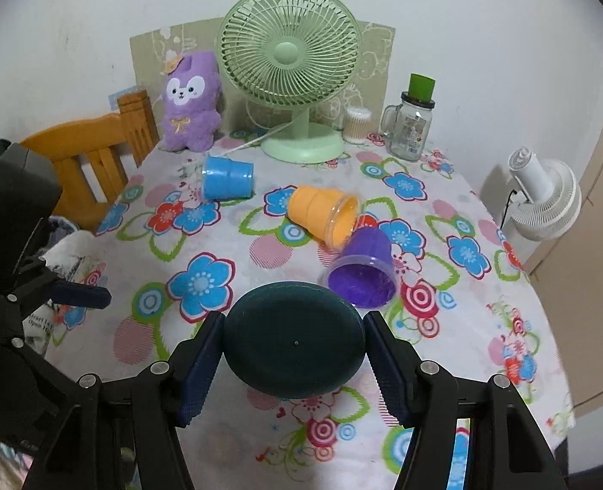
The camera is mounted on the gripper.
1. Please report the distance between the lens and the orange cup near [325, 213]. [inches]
around 11.7 in
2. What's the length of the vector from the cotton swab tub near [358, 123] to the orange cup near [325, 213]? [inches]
around 13.0 in
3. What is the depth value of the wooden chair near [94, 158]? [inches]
around 21.0 in
